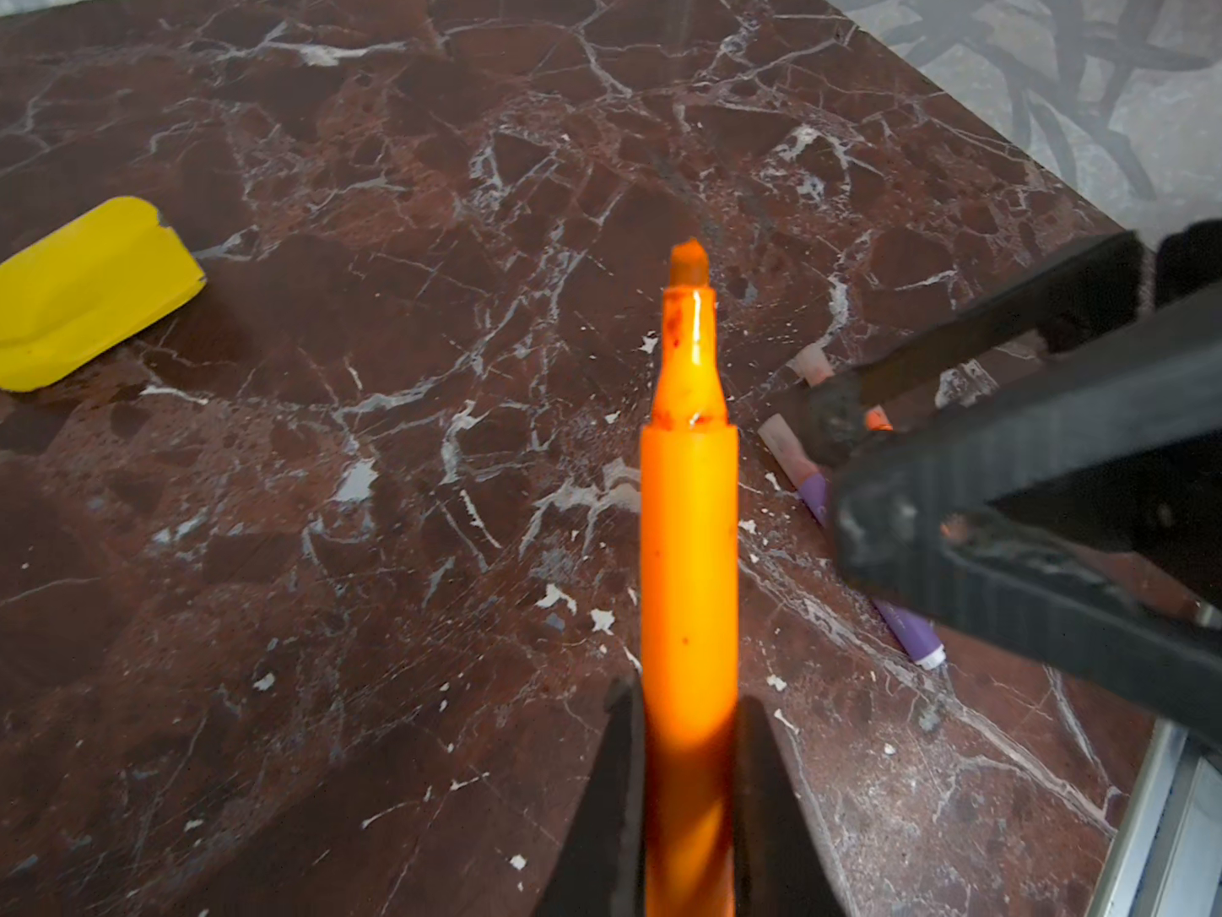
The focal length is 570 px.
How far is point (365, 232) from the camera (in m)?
0.320
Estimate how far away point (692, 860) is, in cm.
6.3
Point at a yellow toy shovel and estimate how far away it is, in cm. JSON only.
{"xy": [109, 271], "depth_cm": 26.0}
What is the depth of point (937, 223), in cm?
43.2
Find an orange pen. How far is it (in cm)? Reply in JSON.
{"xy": [689, 440], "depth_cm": 8.2}
